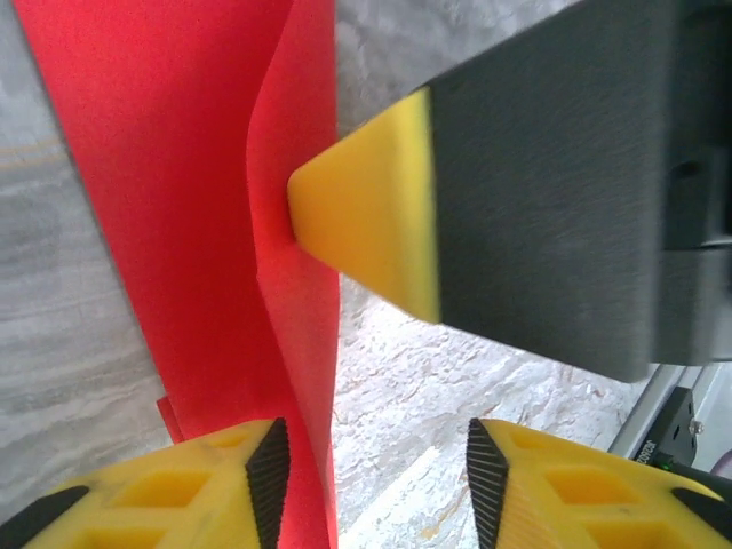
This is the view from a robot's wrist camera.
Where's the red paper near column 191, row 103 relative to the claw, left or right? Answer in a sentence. For alignment with the red paper near column 191, row 103, the direction of travel is left.
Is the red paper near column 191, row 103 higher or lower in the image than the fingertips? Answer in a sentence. In the image, the red paper near column 191, row 103 appears higher than the fingertips.
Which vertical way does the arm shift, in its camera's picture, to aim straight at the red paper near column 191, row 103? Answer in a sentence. To point straight at the red paper near column 191, row 103, the robot's hand shifts in its camera picture up.
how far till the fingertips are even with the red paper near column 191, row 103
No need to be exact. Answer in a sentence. The along-axis distance from the fingertips to the red paper near column 191, row 103 works out to 42 mm.
